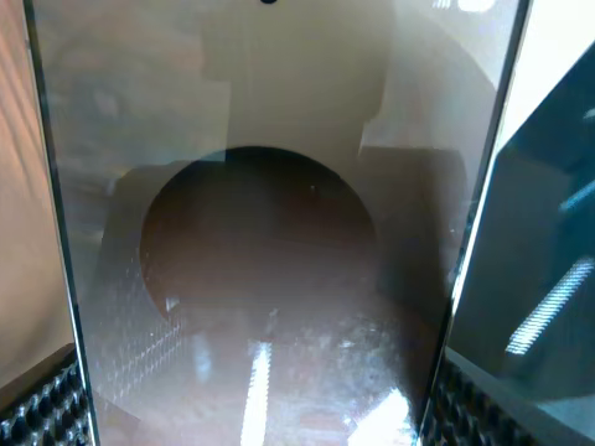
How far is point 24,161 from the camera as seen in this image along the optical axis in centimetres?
34.9

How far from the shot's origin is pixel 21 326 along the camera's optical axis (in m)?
0.470

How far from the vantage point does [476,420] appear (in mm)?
74

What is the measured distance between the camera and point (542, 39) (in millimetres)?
392

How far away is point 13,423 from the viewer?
0.195 ft

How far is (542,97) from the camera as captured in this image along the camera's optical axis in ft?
1.452

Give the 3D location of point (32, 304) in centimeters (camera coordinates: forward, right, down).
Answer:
(46.7, -32.6, 10.0)

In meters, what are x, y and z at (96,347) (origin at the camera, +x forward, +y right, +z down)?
(0.081, -0.043, 0.026)

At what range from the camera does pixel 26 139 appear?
33.8 cm

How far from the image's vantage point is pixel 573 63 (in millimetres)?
401

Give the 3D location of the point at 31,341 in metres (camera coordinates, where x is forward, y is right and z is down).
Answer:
(0.504, -0.354, 0.158)

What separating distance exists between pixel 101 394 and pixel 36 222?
395 millimetres

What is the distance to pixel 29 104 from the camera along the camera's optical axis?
1.062 ft
